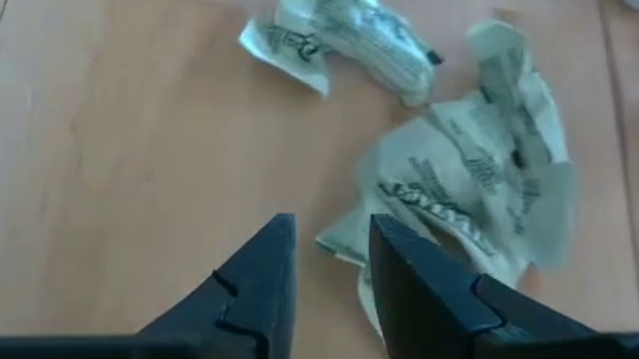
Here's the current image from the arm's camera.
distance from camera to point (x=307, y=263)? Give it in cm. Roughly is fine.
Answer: 14 centimetres.
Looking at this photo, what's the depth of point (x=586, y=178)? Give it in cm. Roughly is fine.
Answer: 16 centimetres.
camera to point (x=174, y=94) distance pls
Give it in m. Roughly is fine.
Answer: 0.15 metres.
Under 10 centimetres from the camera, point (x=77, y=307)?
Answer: No.
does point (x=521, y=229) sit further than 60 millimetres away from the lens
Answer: Yes.
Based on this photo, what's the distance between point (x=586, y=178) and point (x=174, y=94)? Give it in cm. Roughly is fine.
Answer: 14 centimetres.
